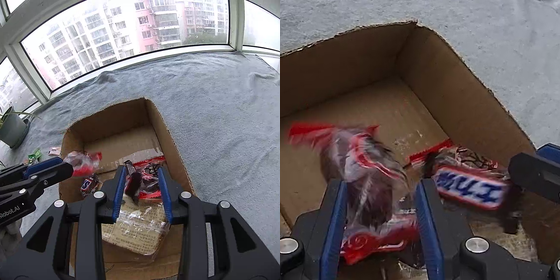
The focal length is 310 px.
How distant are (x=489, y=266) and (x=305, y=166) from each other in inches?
6.49

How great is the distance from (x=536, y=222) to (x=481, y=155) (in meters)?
0.076

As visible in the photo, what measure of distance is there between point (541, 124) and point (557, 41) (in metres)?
0.241

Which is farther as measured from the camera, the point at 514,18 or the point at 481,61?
the point at 514,18

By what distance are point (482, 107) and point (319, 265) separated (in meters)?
0.193

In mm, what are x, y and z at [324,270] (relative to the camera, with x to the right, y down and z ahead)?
(-24, 35, 73)

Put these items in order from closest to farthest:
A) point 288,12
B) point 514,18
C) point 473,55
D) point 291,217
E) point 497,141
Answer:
point 291,217, point 497,141, point 288,12, point 473,55, point 514,18

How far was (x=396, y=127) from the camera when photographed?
0.254m

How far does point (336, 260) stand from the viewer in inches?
3.22

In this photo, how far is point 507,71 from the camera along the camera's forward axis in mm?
371

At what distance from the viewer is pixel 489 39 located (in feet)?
1.285

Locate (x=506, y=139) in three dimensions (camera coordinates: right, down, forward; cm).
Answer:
(6.9, 0.1, 23.7)

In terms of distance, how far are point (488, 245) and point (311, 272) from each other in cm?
4.9

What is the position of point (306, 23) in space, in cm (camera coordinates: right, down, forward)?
(-11.2, -11.6, 27.4)

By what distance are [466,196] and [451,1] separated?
31.7 cm

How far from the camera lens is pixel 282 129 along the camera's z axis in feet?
0.685

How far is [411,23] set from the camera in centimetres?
23.3

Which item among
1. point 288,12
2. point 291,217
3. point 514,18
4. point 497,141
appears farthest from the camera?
point 514,18

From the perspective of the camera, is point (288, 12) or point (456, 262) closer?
point (456, 262)

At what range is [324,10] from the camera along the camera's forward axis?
0.960 feet

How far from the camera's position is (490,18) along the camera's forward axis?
0.425 m

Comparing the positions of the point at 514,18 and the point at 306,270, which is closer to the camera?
the point at 306,270

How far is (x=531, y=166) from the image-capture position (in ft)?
0.501
